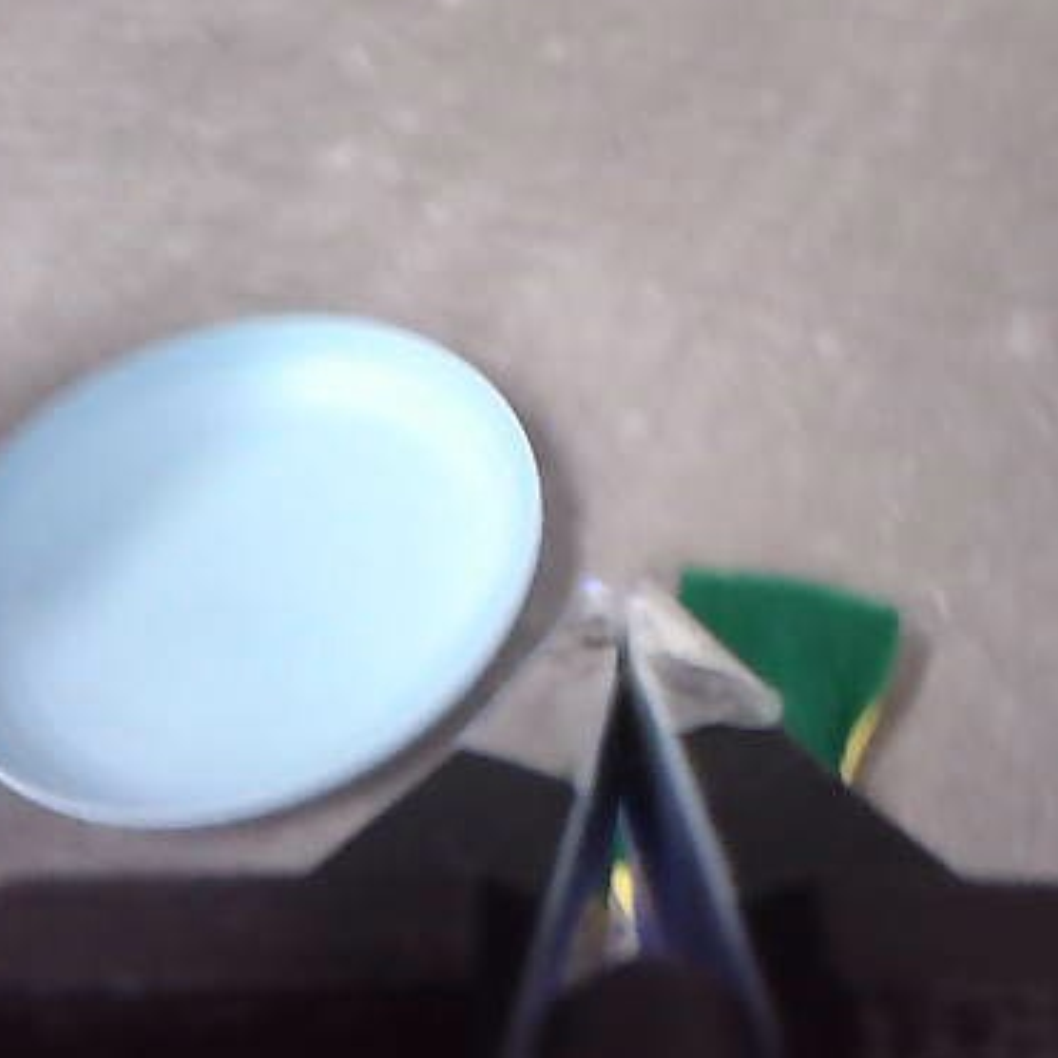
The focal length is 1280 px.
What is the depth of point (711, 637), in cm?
38.0
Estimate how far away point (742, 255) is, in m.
0.543
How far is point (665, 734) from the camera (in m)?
0.099
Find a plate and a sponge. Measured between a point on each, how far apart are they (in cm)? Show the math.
Plate: pixel (232, 557), depth ≈ 44.2 cm
Sponge: pixel (802, 637), depth ≈ 37.7 cm
Offset across the image ≈ 18.7 cm
Depth offset = 44.2 - 37.7 = 6.5 cm
Distance = sqrt(offset across the image^2 + depth offset^2) = sqrt(18.7^2 + 6.5^2) = 19.8 cm
